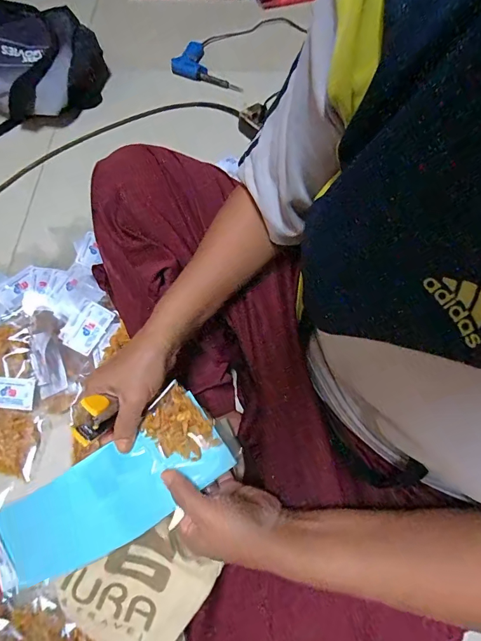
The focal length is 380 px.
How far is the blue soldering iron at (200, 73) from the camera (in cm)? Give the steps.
Opposite edges: (171, 71), (242, 89)
Physical size across the view ≈ 16.6 cm
Size in pixels = √((242 − 171)² + (89 − 71)²) = 73 px
Depth = focal length × physical size / size in pixels = 380 × 16.6 / 73 = 86.4 cm
